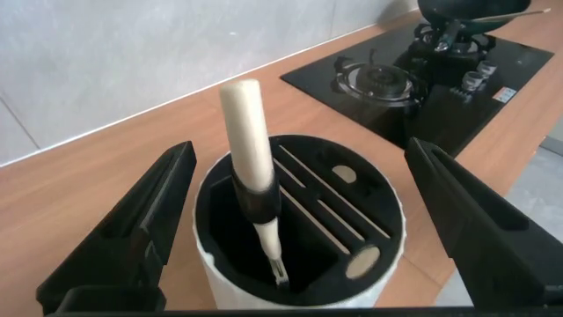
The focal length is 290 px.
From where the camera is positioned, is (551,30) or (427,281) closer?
(427,281)

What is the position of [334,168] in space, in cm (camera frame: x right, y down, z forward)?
(4.2, 0.6, 22.0)

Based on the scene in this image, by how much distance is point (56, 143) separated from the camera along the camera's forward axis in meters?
0.498

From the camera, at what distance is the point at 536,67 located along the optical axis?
758 mm

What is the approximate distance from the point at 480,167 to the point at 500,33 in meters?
0.685

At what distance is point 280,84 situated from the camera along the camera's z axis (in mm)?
670

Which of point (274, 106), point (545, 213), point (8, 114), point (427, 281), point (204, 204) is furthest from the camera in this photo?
point (545, 213)

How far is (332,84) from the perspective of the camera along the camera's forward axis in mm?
678

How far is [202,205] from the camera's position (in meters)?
0.176

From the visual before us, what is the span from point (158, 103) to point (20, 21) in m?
0.241

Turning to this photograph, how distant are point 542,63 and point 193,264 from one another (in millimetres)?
1011

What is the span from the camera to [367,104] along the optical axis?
627 millimetres

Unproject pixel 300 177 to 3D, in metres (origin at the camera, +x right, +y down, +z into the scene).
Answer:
(0.014, 0.012, 0.207)

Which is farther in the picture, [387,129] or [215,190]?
[387,129]

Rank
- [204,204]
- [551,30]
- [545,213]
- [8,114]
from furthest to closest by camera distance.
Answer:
[545,213] → [551,30] → [8,114] → [204,204]

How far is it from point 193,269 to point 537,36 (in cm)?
121.1

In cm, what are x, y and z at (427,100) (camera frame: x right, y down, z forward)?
(33.6, -13.6, 64.9)

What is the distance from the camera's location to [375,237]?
0.173 m

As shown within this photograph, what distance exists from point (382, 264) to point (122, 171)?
0.429 meters

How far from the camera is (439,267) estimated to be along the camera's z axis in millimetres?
371

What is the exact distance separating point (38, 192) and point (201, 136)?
0.256 meters

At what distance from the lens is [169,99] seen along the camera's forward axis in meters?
0.608

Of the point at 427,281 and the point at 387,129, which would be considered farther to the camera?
the point at 387,129
